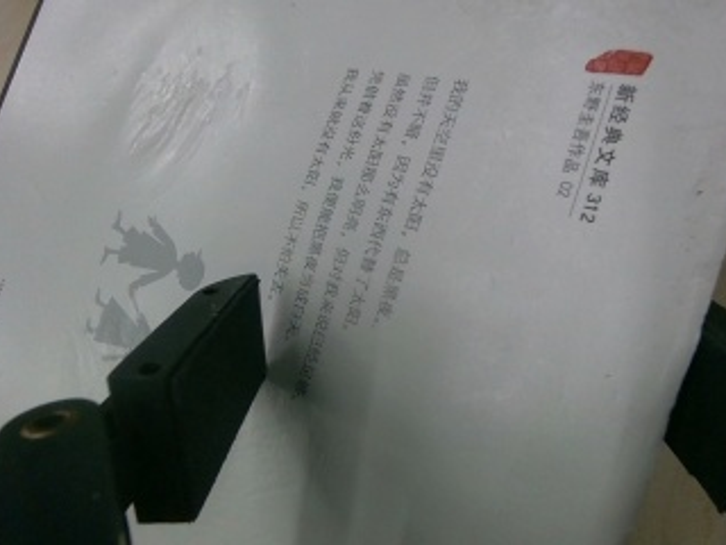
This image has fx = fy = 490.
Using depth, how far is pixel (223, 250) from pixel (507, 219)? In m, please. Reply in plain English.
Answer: The direct distance between pixel (223, 250) and pixel (507, 219) works out to 0.06 m.
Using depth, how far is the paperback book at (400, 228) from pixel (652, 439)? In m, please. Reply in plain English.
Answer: The direct distance between the paperback book at (400, 228) and pixel (652, 439) works out to 0.05 m.
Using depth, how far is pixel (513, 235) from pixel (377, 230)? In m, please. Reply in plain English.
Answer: The direct distance between pixel (513, 235) and pixel (377, 230) works out to 0.03 m.
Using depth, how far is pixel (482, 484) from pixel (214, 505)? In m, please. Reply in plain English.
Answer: The direct distance between pixel (482, 484) and pixel (214, 505) works out to 0.05 m.
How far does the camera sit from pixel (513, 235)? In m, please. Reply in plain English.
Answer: Pixel (513, 235) is at a depth of 0.08 m.
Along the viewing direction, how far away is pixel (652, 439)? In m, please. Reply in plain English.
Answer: From the lens, pixel (652, 439) is about 0.07 m away.
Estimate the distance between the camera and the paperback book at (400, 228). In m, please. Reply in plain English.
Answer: The z-distance from the camera to the paperback book at (400, 228) is 0.10 m.
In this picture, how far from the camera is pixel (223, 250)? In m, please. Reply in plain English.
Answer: The photo places pixel (223, 250) at a depth of 0.10 m.
